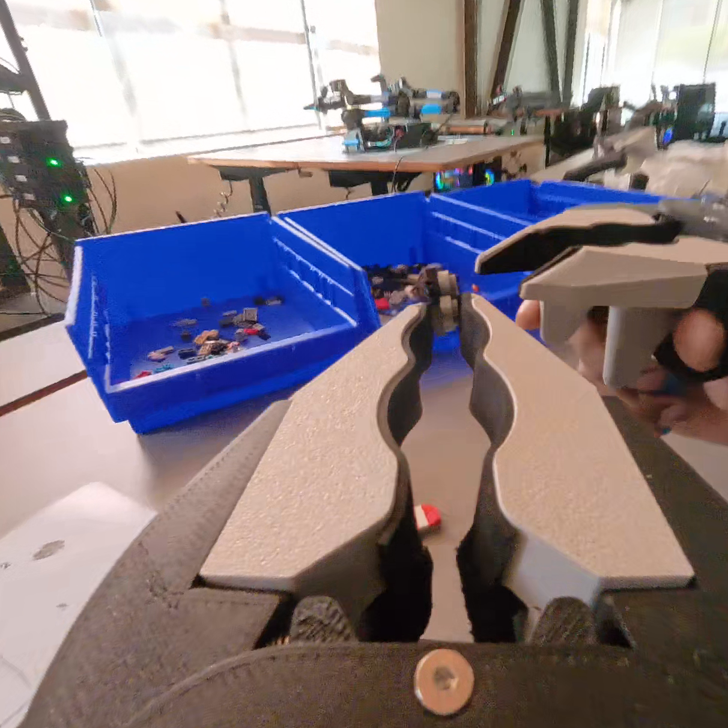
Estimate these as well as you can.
Which object has the greater depth, the black metal rack @ [37, 170] or the wooden desk @ [365, 161]?
A. the wooden desk
B. the black metal rack
Answer: A
Looking at this photo, is pixel [622, 476] farther from the camera than pixel [62, 383]?
A. Yes
B. No
Answer: B
Is it the case that pixel [185, 107] is closer to the camera than pixel [721, 584]?
A. No
B. Yes
Answer: A
Distance from camera to pixel [434, 11]: does it exceed 10 meters?
A. No
B. Yes
Answer: A
Of pixel [251, 507] and pixel [115, 478], which is a longer way from the camera?
A. pixel [115, 478]
B. pixel [251, 507]
Answer: A
